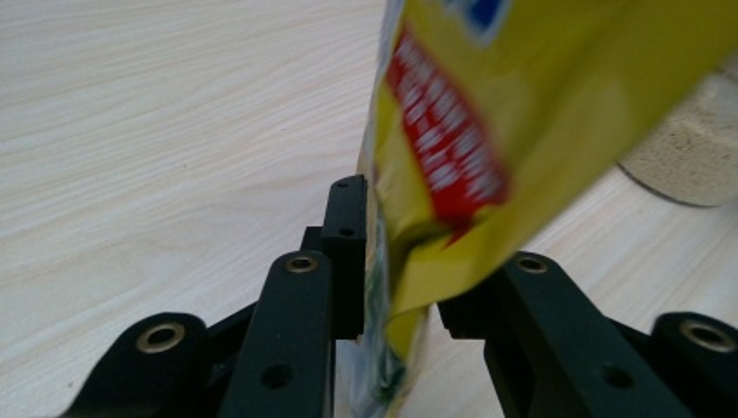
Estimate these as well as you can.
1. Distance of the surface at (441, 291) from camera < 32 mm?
No.
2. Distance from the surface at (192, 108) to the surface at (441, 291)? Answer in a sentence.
My estimate is 235 mm.
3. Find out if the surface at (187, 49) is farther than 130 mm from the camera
Yes.
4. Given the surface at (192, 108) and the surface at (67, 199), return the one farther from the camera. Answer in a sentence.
It's the surface at (192, 108).
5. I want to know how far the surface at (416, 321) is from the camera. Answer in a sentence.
It's 81 mm away.
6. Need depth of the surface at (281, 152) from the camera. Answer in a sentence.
I'd say 232 mm.
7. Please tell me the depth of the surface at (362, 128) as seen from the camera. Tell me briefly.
253 mm, roughly.
